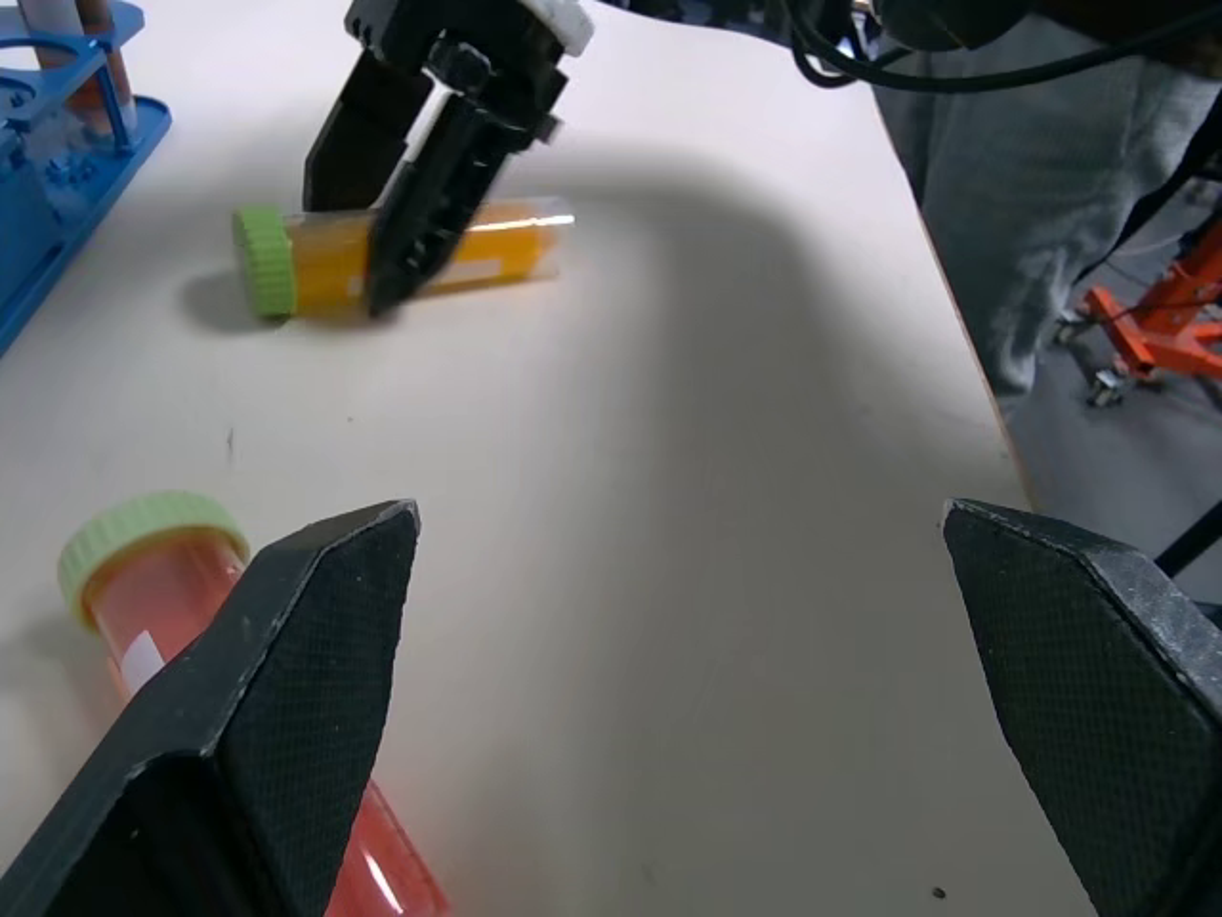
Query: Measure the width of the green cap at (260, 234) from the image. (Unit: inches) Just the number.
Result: 0.6
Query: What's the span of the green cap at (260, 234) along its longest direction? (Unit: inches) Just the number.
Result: 1.3
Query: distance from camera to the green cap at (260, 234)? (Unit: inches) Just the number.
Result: 9.0
